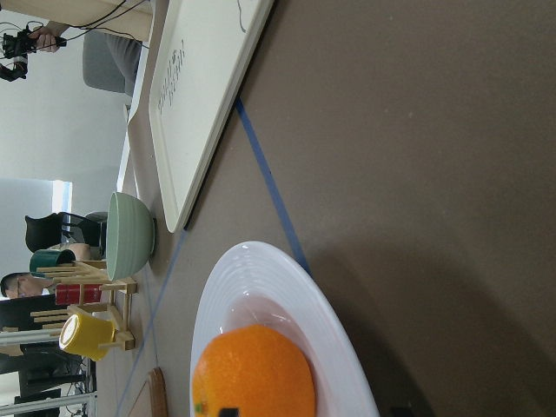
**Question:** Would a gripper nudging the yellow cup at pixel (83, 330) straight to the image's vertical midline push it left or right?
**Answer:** right

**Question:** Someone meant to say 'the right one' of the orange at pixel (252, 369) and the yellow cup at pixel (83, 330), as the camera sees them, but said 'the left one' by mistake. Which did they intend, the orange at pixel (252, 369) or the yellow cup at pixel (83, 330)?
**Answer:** the orange

